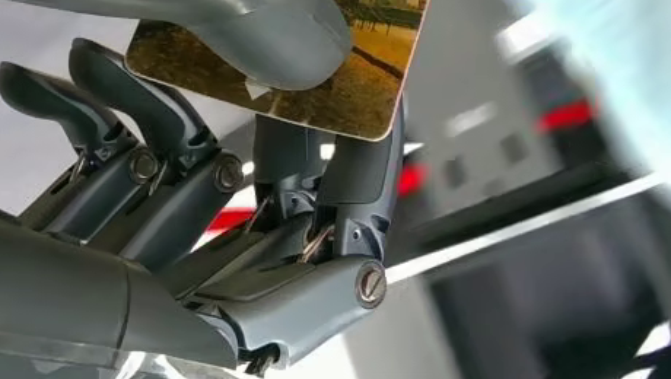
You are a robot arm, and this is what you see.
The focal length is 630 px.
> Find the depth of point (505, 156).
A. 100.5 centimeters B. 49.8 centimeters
A
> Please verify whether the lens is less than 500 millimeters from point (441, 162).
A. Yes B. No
B
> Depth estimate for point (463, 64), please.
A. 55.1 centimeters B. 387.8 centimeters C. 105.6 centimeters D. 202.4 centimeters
C
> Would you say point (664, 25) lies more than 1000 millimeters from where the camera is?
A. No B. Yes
A
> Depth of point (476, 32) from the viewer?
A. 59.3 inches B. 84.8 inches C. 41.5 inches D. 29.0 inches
C
